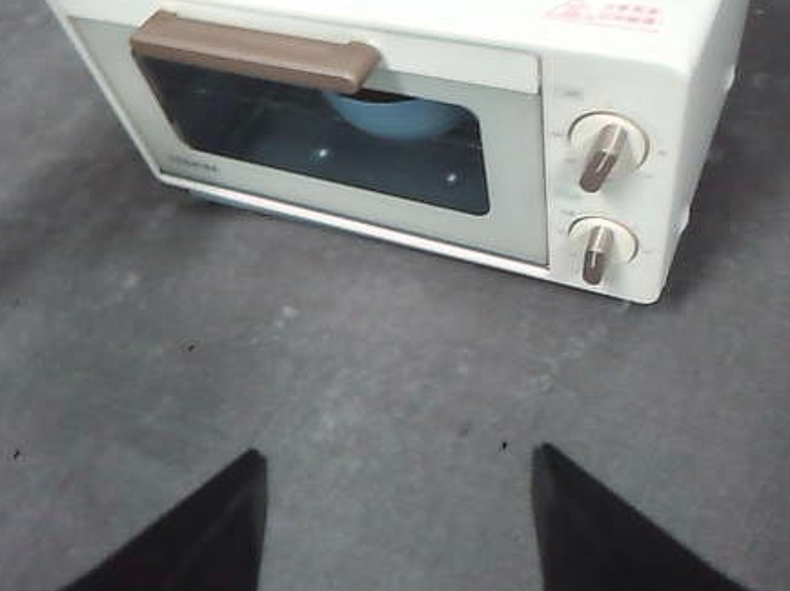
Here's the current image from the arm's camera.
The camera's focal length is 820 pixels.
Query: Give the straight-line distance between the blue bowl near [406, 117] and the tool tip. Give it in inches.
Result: 13.2 in
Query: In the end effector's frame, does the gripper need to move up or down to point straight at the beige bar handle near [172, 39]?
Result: Up
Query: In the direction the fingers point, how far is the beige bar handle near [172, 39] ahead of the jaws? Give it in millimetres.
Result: 330 mm
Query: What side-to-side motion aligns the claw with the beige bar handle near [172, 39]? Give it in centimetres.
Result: Left 11.4 cm
